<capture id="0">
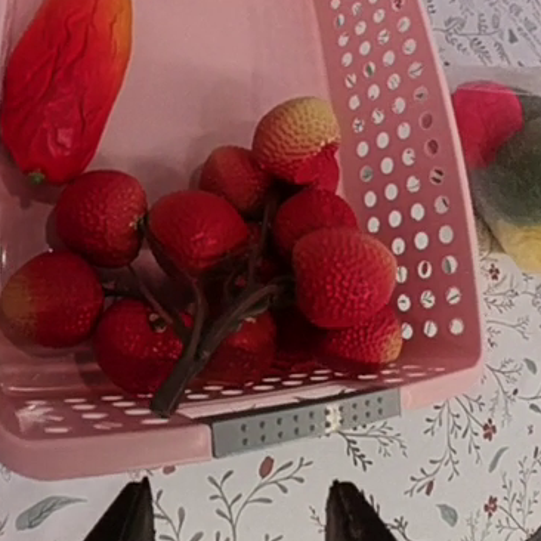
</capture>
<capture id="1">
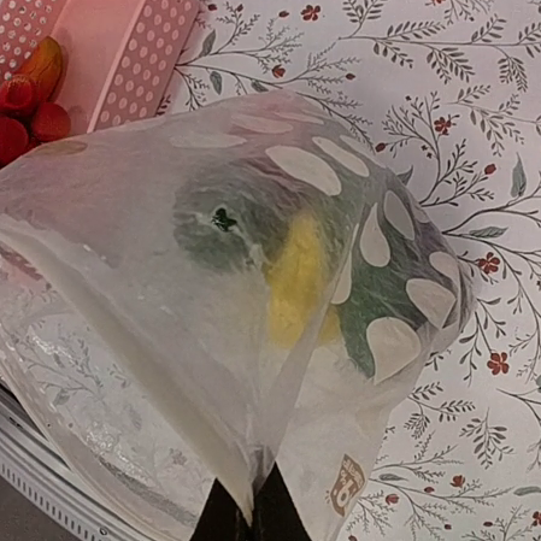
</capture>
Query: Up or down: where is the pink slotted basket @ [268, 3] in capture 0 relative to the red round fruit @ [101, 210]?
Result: Up
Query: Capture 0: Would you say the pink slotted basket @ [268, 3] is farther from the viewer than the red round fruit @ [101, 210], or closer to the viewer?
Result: Farther
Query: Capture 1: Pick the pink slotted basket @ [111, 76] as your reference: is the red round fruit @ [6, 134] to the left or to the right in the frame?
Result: Left
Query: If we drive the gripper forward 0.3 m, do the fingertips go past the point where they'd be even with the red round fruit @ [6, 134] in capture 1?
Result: Yes
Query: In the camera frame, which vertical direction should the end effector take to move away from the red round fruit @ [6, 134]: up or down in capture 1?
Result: Down
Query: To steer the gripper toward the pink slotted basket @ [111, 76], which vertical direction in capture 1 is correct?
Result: Up
